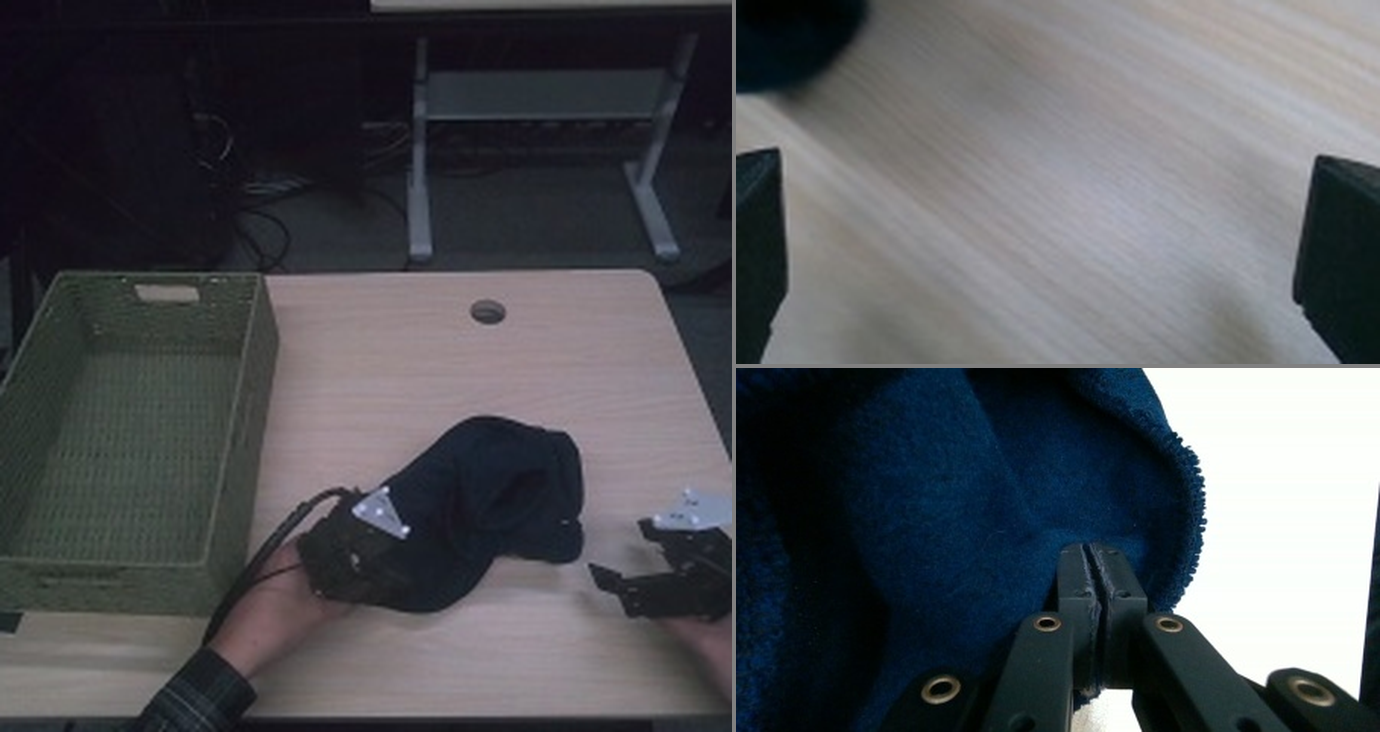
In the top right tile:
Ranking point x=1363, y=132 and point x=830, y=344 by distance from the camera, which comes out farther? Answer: point x=1363, y=132
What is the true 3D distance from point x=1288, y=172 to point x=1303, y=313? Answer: approximately 28 millimeters
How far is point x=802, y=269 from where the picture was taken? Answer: approximately 118 millimeters
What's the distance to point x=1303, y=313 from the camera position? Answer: approximately 118 millimeters
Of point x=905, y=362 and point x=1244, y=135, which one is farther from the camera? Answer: point x=1244, y=135
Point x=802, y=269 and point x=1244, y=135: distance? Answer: approximately 87 millimeters
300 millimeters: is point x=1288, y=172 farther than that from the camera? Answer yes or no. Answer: no
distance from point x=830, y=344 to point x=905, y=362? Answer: approximately 13 millimeters
